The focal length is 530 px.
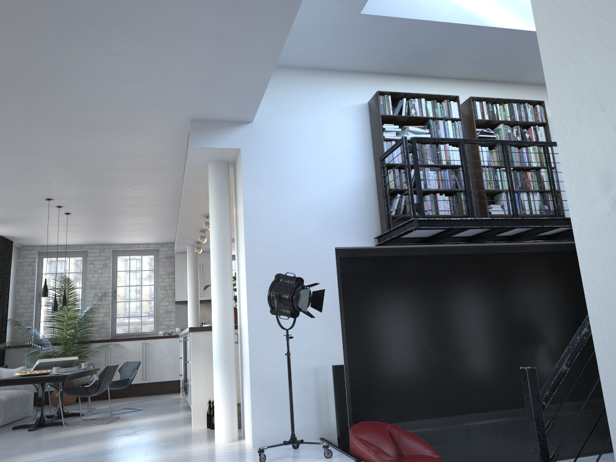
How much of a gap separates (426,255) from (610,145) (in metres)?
5.21

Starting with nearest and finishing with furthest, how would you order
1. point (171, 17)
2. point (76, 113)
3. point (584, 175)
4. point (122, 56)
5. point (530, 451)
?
point (584, 175) < point (171, 17) < point (122, 56) < point (76, 113) < point (530, 451)

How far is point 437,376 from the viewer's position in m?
5.81

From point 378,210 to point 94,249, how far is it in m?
8.24

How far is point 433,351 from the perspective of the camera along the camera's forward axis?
231 inches

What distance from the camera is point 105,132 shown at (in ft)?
19.2

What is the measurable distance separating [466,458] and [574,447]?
1.36m

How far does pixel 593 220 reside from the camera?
1060mm

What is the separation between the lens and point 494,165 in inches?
244

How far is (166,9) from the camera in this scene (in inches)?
149

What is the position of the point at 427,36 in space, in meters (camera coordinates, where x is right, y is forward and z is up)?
(1.27, 5.68, 1.84)

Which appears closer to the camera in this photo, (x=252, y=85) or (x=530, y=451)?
(x=252, y=85)

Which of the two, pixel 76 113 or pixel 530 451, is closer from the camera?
pixel 76 113

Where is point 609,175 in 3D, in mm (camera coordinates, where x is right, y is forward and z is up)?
(578, 1022, 65)

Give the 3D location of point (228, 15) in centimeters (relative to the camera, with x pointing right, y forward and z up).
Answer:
(-58, 389, 142)

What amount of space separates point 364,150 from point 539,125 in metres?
2.29

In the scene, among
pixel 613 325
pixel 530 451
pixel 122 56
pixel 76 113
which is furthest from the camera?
pixel 530 451

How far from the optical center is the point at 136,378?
11.1 metres

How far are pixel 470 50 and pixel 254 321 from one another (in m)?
3.82

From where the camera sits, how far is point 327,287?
5612 millimetres

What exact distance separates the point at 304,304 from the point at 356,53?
2.93m

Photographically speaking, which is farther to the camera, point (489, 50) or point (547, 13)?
point (489, 50)

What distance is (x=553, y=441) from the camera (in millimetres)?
5900
